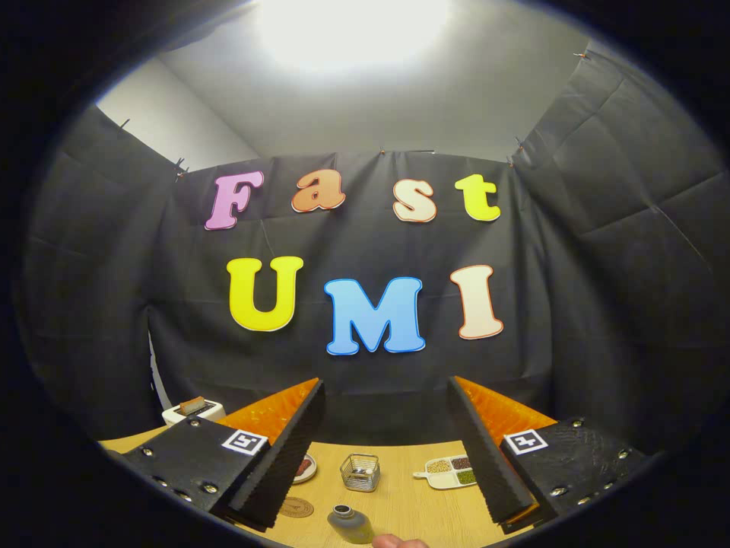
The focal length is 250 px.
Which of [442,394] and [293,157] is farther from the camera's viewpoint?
[293,157]

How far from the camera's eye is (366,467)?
421 mm

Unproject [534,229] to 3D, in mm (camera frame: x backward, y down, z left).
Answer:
(-833, -219, -685)

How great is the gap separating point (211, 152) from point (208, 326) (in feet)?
6.444

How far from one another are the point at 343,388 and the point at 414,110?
230.5cm

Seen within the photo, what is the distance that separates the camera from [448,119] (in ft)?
5.522

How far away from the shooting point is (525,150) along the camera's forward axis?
84.1cm

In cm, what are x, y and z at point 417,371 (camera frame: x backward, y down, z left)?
(-76.5, 37.3, -16.9)

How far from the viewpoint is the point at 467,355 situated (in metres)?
0.762

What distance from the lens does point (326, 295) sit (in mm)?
862

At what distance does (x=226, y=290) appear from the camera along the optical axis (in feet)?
2.921

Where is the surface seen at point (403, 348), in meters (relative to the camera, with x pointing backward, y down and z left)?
(-0.792, 0.284, -0.125)

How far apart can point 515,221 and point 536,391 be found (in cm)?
78.6

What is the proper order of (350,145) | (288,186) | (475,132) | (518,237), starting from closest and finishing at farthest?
(518,237)
(288,186)
(475,132)
(350,145)

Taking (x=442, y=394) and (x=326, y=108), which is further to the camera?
(x=326, y=108)

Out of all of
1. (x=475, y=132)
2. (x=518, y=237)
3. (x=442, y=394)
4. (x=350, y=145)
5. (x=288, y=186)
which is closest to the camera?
(x=442, y=394)

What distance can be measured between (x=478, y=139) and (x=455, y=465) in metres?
2.581

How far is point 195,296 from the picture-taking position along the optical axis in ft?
2.921

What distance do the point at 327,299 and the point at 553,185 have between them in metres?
0.990

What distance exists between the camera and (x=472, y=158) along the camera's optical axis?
3.335 ft

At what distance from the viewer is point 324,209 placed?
0.964 m

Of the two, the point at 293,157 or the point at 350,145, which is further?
the point at 350,145

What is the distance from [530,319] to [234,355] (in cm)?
111.9
